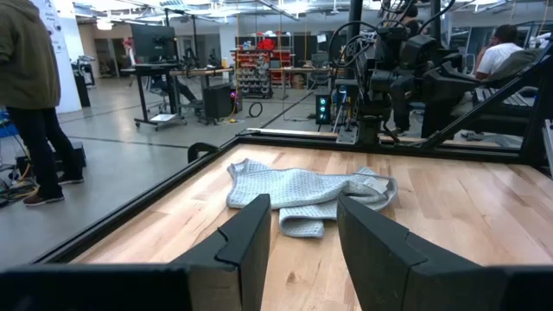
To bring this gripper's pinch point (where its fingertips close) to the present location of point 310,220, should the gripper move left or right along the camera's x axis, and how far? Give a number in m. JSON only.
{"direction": "right", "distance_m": 0.036}

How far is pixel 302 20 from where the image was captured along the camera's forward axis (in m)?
4.405

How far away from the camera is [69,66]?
402.0 cm

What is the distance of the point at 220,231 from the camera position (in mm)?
75

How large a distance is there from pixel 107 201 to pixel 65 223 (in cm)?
28.5

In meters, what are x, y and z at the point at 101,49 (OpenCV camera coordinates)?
(-3.063, -1.882, 4.783)

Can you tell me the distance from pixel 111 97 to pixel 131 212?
222.76 inches

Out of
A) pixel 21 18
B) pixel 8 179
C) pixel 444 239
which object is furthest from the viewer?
pixel 8 179

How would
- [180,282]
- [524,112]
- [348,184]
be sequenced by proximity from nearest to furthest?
[180,282] < [348,184] < [524,112]

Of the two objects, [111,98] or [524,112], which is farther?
[111,98]

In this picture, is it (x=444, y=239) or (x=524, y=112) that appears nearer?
(x=444, y=239)

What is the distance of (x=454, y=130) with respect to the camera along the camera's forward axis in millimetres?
654

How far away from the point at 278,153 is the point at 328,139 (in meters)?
0.143

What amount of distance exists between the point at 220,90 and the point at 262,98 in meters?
0.933

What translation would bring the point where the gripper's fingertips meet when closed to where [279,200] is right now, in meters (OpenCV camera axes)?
(-0.009, 0.049, 0.339)

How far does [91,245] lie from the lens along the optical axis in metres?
0.376

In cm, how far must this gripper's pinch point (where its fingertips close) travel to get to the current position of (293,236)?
28.9

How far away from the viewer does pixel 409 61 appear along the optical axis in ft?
1.566

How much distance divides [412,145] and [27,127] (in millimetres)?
2270

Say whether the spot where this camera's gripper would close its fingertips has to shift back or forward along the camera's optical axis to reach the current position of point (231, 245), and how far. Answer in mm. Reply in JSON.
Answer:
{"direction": "back", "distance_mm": 42}

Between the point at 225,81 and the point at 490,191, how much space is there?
426.3 centimetres

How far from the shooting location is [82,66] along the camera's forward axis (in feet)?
14.546

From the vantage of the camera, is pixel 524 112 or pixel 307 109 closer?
pixel 524 112

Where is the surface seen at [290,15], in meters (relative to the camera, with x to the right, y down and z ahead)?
(0.185, -2.238, 4.342)

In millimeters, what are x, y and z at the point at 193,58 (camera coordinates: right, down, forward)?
(-1222, -1429, 3973)

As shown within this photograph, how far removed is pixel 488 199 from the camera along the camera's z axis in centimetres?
47.6

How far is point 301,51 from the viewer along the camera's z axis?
4527mm
